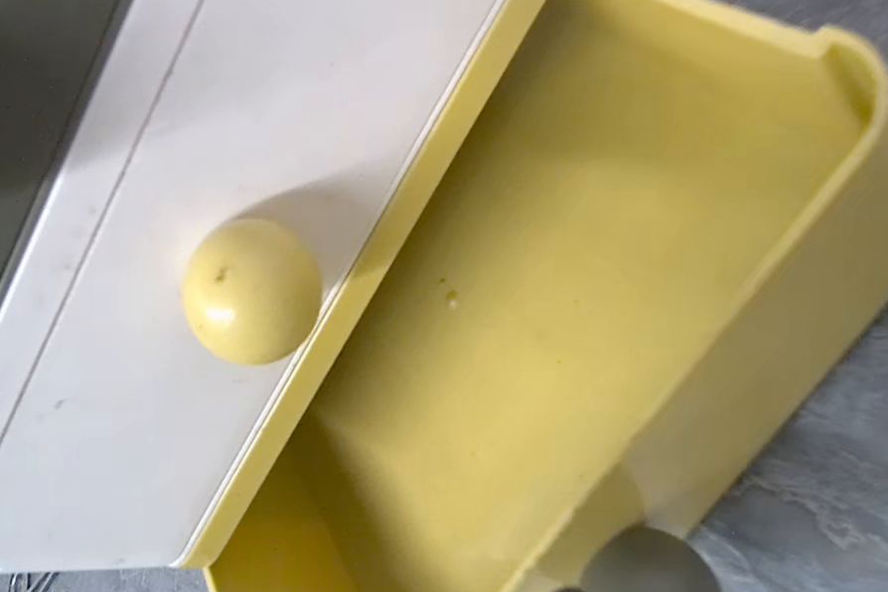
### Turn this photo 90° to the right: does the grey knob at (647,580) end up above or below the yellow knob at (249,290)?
below

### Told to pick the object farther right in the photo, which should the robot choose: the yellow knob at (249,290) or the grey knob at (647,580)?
the grey knob

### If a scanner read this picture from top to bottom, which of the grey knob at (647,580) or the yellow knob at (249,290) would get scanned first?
the yellow knob

